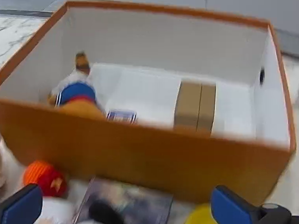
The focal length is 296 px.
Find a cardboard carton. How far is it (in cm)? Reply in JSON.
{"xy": [195, 105], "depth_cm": 31.5}
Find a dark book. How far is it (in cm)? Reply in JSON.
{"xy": [132, 207], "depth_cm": 27.5}
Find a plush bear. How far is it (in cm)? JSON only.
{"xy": [75, 95], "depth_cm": 34.0}
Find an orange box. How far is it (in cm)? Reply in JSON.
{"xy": [140, 152], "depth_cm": 25.1}
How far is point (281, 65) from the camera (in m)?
0.277
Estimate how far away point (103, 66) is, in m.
0.462
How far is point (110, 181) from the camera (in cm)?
30.1
